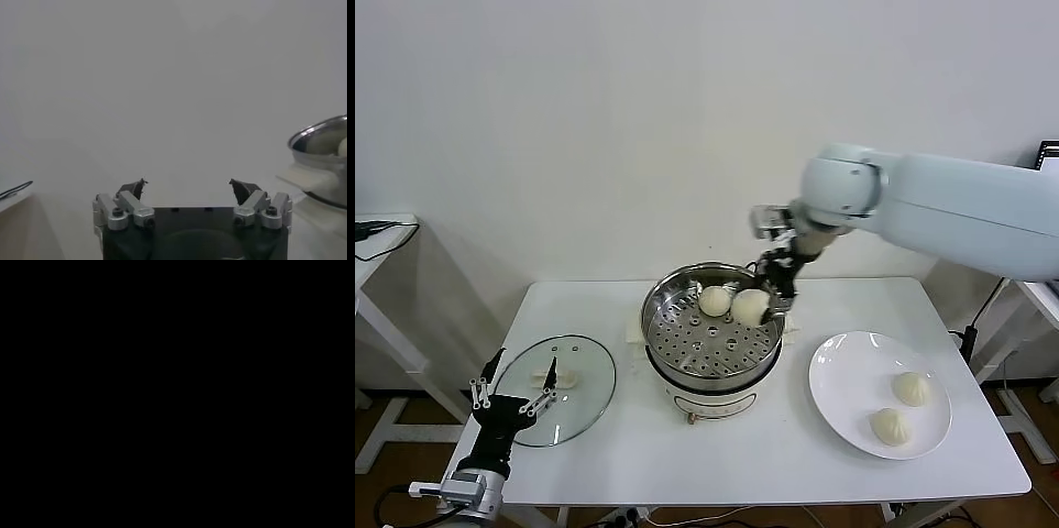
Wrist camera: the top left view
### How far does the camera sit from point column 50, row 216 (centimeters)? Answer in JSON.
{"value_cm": 68.9}

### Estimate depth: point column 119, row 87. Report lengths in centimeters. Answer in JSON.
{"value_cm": 64.7}

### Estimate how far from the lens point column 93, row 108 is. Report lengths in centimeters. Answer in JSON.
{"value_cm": 65.2}

